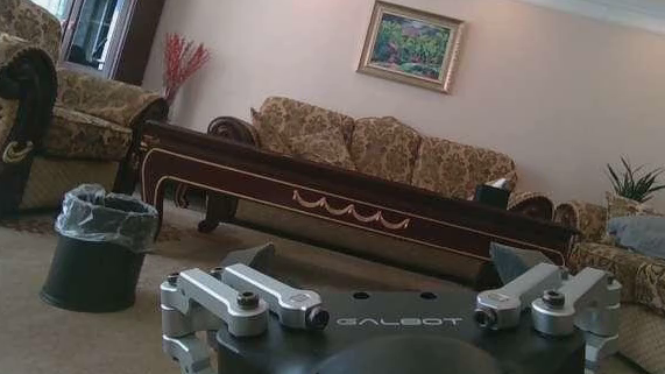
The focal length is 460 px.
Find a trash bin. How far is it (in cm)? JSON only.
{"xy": [106, 231], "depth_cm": 111.6}
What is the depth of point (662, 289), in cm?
165.0
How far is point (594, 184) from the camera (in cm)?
369.3
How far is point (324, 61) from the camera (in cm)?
384.0
